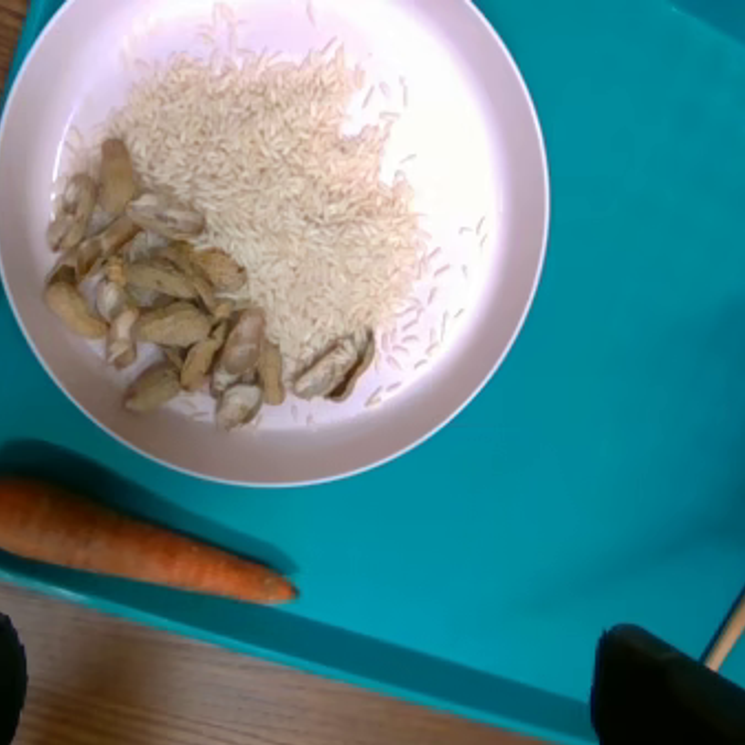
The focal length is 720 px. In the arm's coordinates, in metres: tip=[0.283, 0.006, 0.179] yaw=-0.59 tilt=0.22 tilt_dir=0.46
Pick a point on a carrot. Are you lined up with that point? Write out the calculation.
Carrot: at (36, 521)
Spot straight below the gripper: (257, 365)
Error right in the picture ≈ -0.080 m
Error up in the picture ≈ -0.053 m
Picture right, in the arm's axes = (cos(yaw), sin(yaw)) = (cos(-0.59), sin(-0.59)) = (0.831, -0.556)
Picture up, in the arm's axes = (-sin(yaw), cos(yaw)) = (0.556, 0.831)
Move = error right * picture right + error up * picture up = -0.080 * (0.831, -0.556) + (-0.053) * (0.556, 0.831) = (-0.096, 0.000) m
Goal = tip + move = (0.283, 0.006) + (-0.096, 0.000) = (0.187, 0.006) m
Distance to move = sqrt((-0.096)^2 + 0.000^2) = 0.096 m
Lined up (within 0.02 m)? 0.096 >= 0.02, so no
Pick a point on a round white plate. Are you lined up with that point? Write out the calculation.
Round white plate: at (428, 54)
Spot straight below the gripper: (257, 365)
Error right in the picture ≈ 0.059 m
Error up in the picture ≈ 0.107 m
Picture right, in the arm's axes = (cos(yaw), sin(yaw)) = (cos(-0.59), sin(-0.59)) = (0.831, -0.556)
Picture up, in the arm's axes = (-sin(yaw), cos(yaw)) = (0.556, 0.831)
Move = error right * picture right + error up * picture up = 0.059 * (0.831, -0.556) + 0.107 * (0.556, 0.831) = (0.109, 0.056) m
Goal = tip + move = (0.283, 0.006) + (0.109, 0.056) = (0.392, 0.062) m
Distance to move = sqrt(0.109^2 + 0.056^2) = 0.123 m
Lined up (within 0.02 m)? 0.123 >= 0.02, so no
